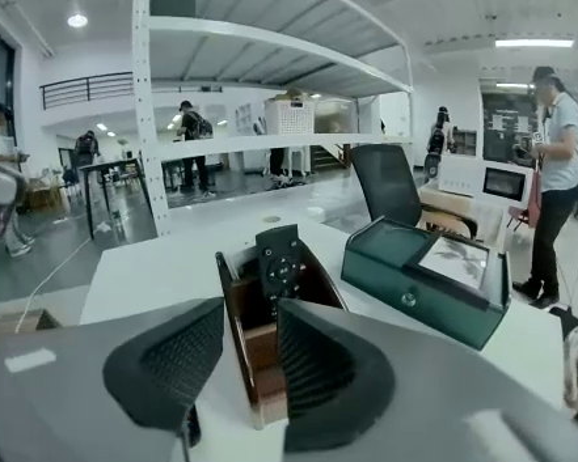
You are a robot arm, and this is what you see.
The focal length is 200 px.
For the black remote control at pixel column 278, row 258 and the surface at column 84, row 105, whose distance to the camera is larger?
surface at column 84, row 105
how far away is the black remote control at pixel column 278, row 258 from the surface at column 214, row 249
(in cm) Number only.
33.9
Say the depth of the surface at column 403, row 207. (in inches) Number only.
37.1
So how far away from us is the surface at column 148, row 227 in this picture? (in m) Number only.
1.761
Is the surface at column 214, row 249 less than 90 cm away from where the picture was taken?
yep
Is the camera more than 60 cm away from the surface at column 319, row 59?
yep
